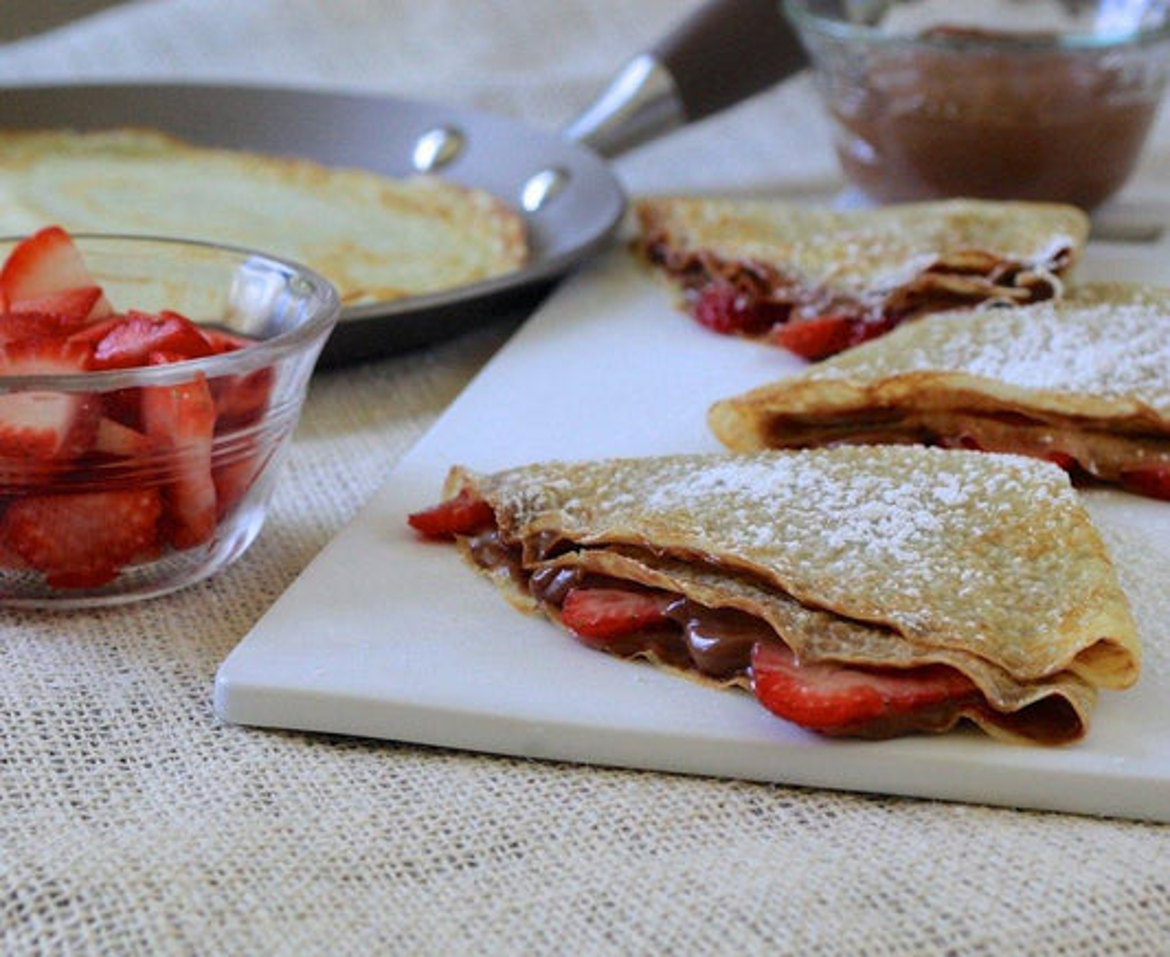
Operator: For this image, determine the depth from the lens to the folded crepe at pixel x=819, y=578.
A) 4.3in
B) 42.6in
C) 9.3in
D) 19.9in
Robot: D
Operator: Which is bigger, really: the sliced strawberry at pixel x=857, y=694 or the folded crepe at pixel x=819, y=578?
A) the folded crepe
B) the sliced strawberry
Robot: A
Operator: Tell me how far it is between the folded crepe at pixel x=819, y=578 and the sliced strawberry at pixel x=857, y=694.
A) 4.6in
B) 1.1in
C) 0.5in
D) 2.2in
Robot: B
